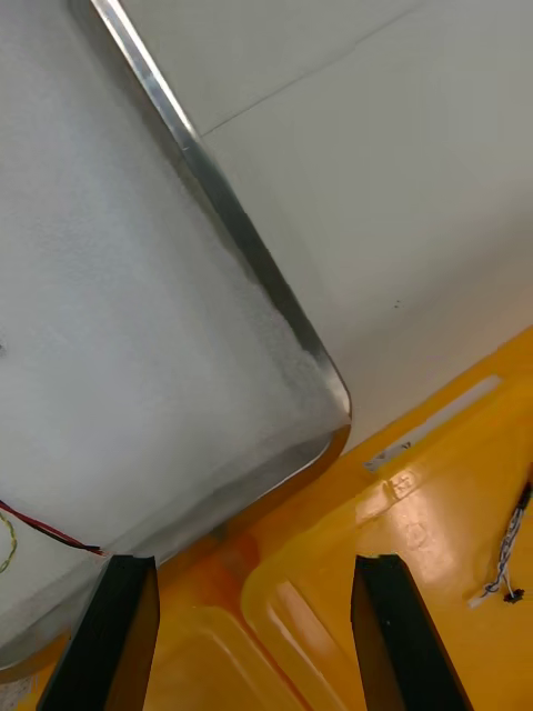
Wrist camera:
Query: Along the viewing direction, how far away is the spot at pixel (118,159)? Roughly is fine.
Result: About 0.22 metres.
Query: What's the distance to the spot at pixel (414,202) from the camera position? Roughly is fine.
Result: About 0.26 metres.
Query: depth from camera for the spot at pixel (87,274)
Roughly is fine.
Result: About 0.23 metres.
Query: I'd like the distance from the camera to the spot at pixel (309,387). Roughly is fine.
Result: About 0.25 metres.
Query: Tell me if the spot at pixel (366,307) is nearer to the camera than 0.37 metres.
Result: Yes.
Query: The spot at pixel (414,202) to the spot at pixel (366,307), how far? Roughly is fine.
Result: About 0.07 metres.
